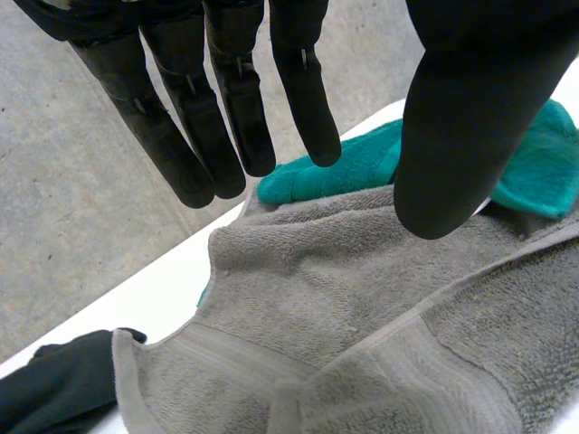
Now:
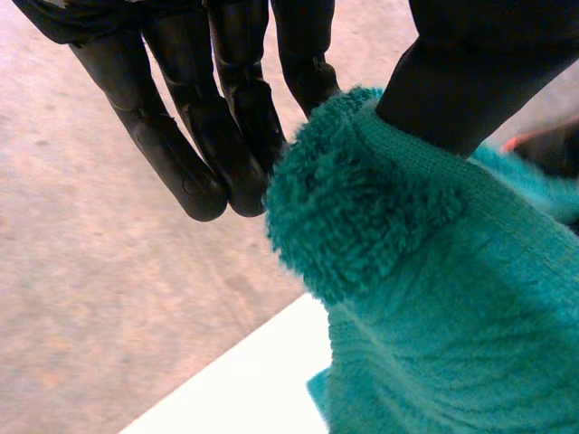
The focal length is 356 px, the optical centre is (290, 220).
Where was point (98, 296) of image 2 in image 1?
[1, 182]
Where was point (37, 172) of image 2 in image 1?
out of view
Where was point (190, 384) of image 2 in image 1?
[121, 284]
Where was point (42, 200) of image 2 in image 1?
out of view
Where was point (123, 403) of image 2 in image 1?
[43, 304]
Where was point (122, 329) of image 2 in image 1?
[36, 222]
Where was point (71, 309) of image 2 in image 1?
out of view
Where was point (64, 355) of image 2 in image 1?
out of view
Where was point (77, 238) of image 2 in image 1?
out of view
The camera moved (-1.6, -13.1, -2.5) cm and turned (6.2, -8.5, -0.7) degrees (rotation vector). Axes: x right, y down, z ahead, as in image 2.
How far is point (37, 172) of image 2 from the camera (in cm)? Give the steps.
Match in image 1: out of view, so can't triangulate
Depth ≈ 56.6 cm
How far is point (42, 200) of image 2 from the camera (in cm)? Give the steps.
Match in image 1: out of view, so can't triangulate
Depth ≈ 56.8 cm
